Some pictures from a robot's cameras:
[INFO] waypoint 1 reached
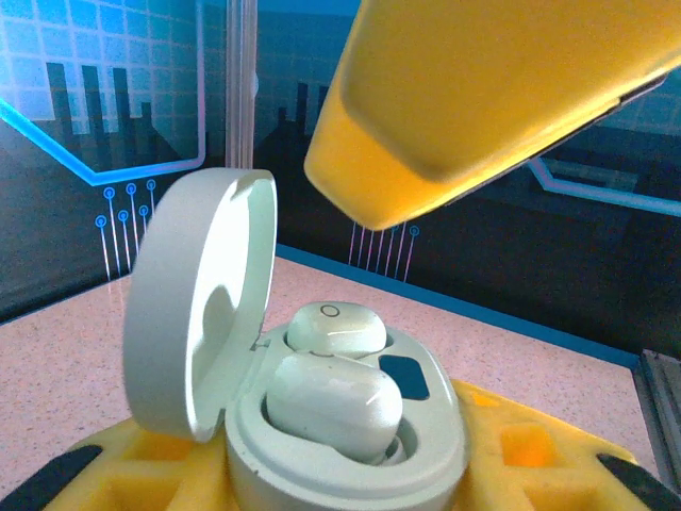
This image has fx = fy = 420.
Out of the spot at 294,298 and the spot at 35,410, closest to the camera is the spot at 35,410.
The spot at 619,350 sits 60.5 cm from the camera.
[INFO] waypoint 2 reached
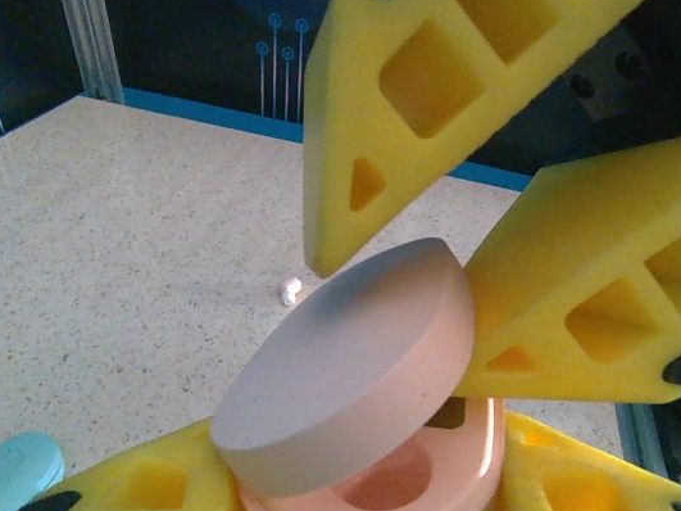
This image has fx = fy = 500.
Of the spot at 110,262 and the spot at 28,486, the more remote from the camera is the spot at 110,262.
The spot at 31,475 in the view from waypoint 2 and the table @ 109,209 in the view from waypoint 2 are 30.0 cm apart.
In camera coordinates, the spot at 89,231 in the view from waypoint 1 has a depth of 59.3 cm.
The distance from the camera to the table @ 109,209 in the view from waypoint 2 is 52.7 cm.
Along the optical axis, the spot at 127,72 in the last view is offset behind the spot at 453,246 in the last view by 24.2 cm.
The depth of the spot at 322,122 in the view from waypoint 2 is 6.1 cm.
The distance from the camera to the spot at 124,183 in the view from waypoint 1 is 62.3 cm.
